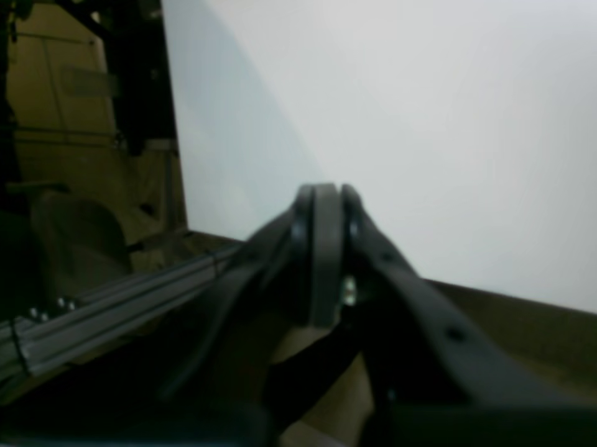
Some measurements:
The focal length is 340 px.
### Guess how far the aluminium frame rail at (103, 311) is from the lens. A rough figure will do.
50 cm

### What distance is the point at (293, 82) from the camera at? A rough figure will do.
21 cm

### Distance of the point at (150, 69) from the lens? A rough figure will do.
91 cm

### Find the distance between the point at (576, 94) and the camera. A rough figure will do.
12 cm

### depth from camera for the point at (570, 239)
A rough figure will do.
13 cm

